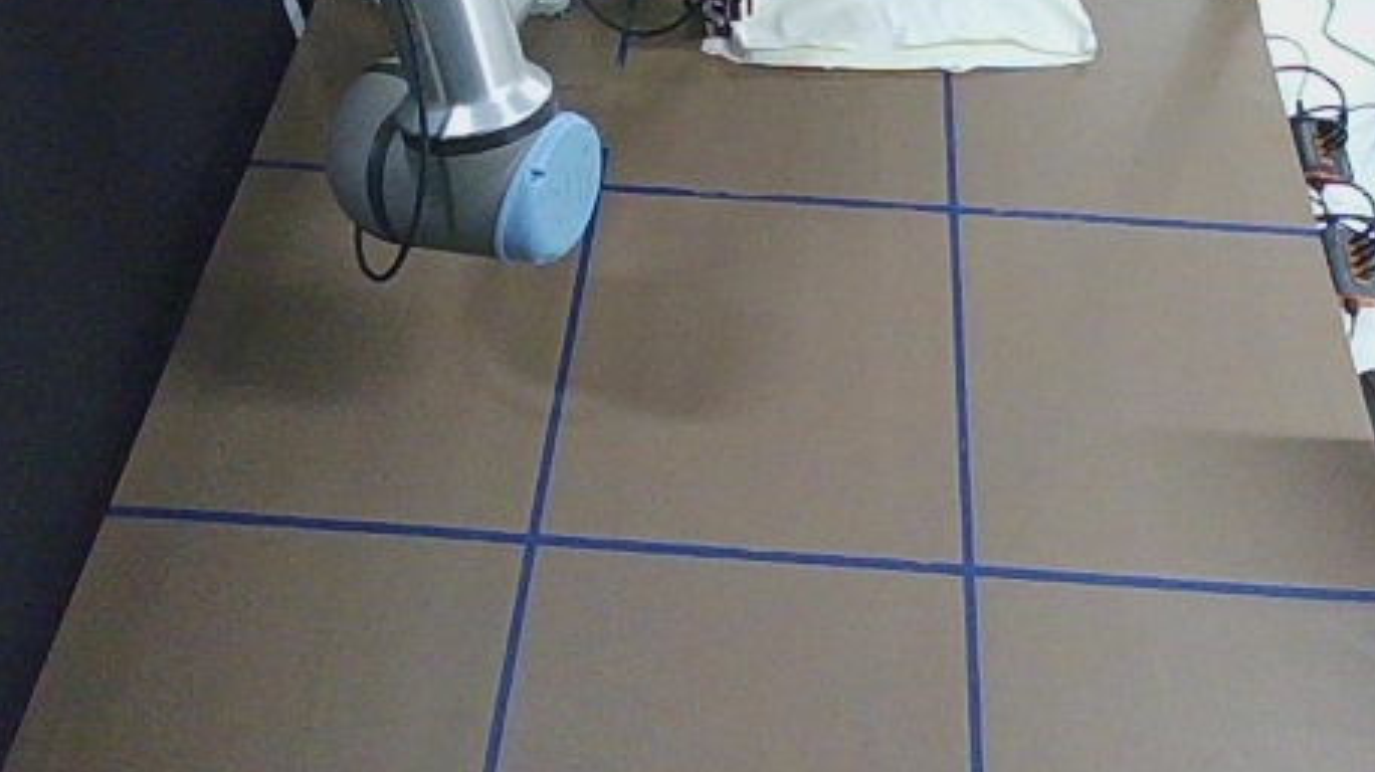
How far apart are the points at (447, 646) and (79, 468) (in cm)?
41.5
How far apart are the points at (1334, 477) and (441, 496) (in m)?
0.843
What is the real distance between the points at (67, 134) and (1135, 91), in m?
1.134
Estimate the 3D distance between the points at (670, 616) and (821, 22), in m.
0.744
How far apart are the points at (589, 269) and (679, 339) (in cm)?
12.9
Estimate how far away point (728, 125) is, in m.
1.304
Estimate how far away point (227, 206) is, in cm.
125.2
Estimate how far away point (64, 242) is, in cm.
101.2
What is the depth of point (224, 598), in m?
0.988
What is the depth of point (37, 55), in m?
0.947
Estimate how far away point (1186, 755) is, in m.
0.916
